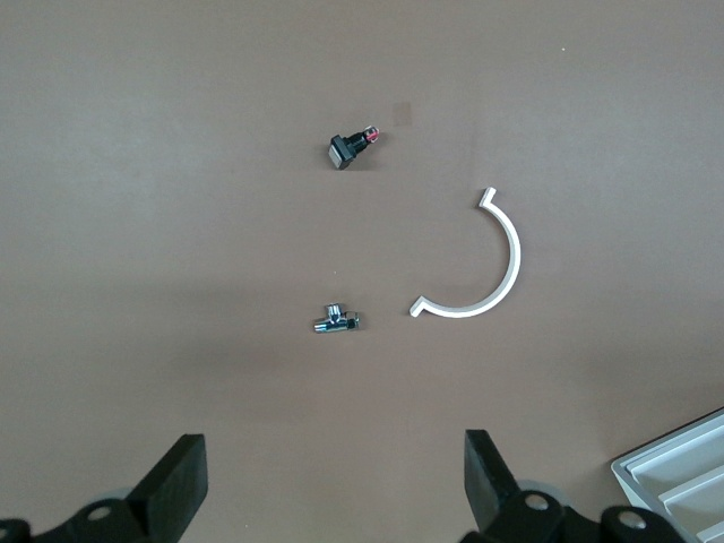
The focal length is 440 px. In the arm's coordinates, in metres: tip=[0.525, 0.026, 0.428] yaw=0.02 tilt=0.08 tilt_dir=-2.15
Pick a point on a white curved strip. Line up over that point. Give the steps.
White curved strip: pixel (423, 304)
Where the gripper would land: (373, 272)
Offset right in the image ≈ 0.066 m
Offset up in the image ≈ -0.041 m
Image right, in the arm's axes = (cos(yaw), sin(yaw)) = (cos(0.02), sin(0.02)) = (1.000, 0.020)
Image up, in the arm's axes = (-sin(yaw), cos(yaw)) = (-0.020, 1.000)
Move = offset right * image right + offset up * image up = 0.066 * (1.000, 0.020) + (-0.041) * (-0.020, 1.000) = (0.067, -0.040) m
Goal = tip + move = (0.525, 0.026) + (0.067, -0.040) = (0.592, -0.014) m
Length of the move = sqrt(0.067^2 + (-0.040)^2) = 0.078 m
Already lined up (within 0.02 m)? 0.078 >= 0.02, so no
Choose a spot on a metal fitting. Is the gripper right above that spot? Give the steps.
Metal fitting: pixel (337, 321)
Where the gripper would land: (373, 272)
Offset right in the image ≈ -0.049 m
Offset up in the image ≈ -0.064 m
Image right, in the arm's axes = (cos(yaw), sin(yaw)) = (cos(0.02), sin(0.02)) = (1.000, 0.020)
Image up, in the arm's axes = (-sin(yaw), cos(yaw)) = (-0.020, 1.000)
Move = offset right * image right + offset up * image up = -0.049 * (1.000, 0.020) + (-0.064) * (-0.020, 1.000) = (-0.048, -0.065) m
Goal = tip + move = (0.525, 0.026) + (-0.048, -0.065) = (0.477, -0.039) m
Length of the move = sqrt((-0.048)^2 + (-0.065)^2) = 0.081 m
Lined up (within 0.02 m)? 0.081 >= 0.02, so no
